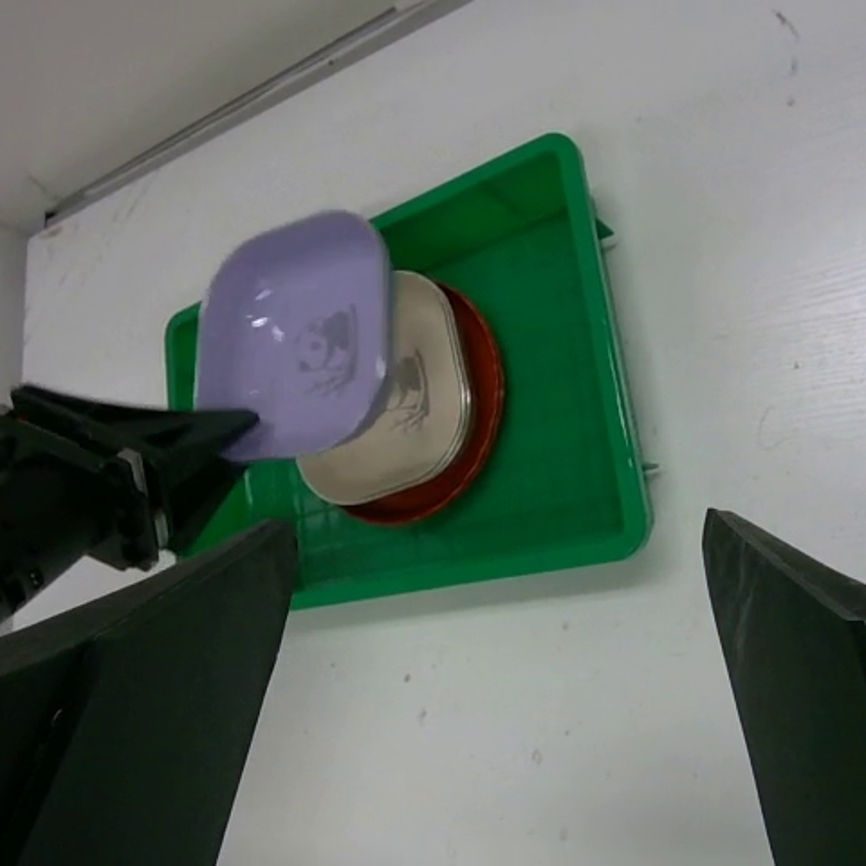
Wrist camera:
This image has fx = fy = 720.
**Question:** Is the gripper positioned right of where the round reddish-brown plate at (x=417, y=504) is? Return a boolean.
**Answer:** true

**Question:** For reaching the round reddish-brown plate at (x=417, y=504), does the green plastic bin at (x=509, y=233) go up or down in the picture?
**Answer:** down

